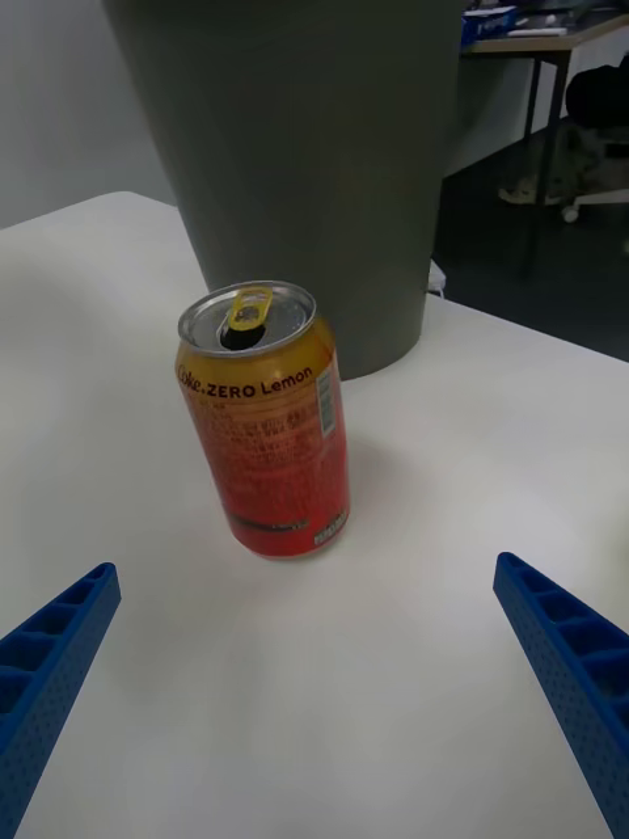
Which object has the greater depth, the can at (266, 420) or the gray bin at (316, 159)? The gray bin, by depth.
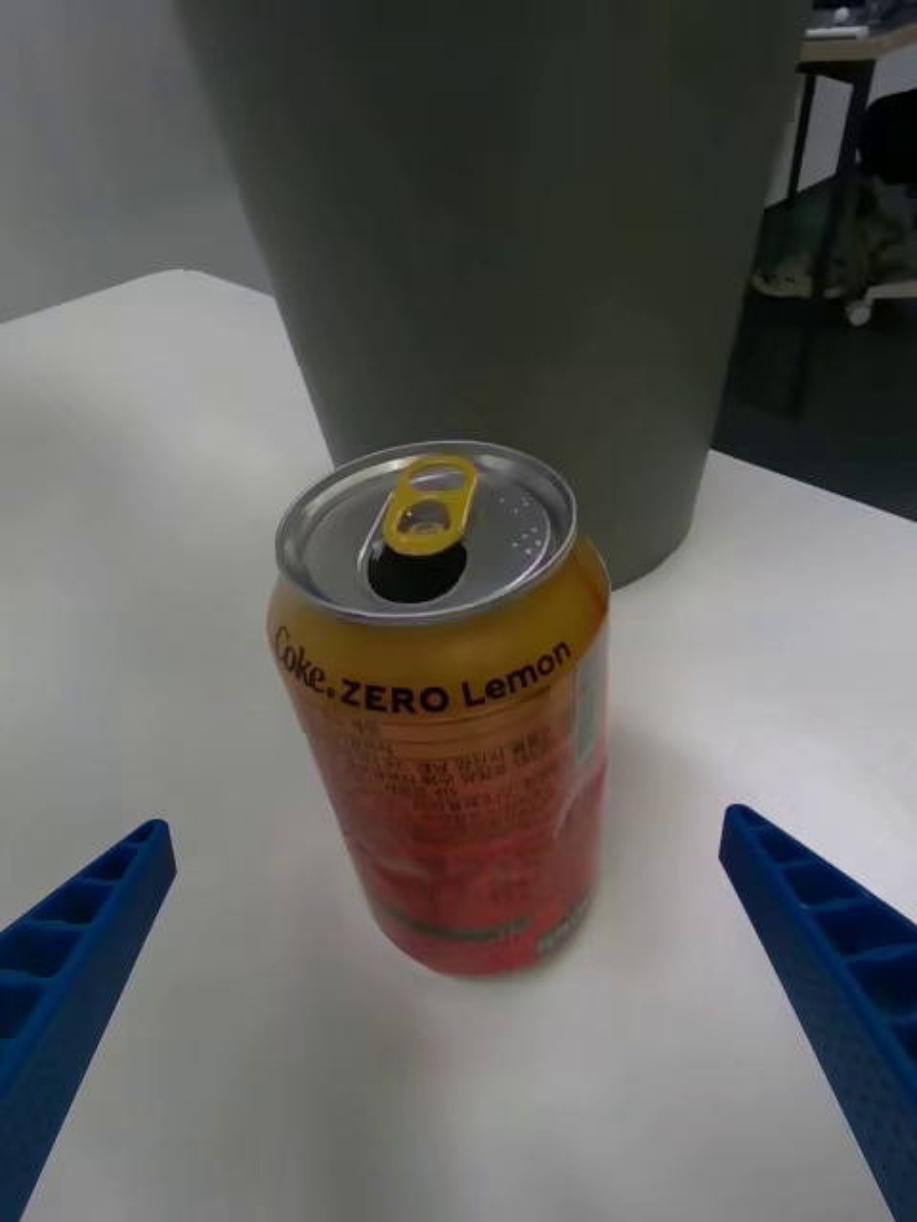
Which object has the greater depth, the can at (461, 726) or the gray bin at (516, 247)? The gray bin, by depth.
